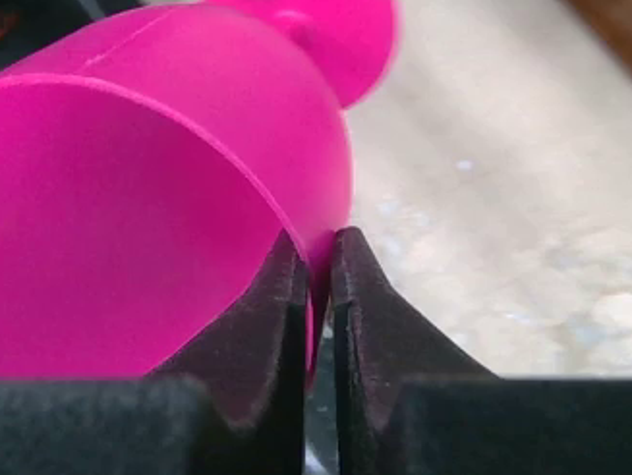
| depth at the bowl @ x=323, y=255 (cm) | 13 |
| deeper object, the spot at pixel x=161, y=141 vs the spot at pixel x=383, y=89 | spot at pixel x=383, y=89 |
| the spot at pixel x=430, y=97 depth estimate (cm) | 47 |
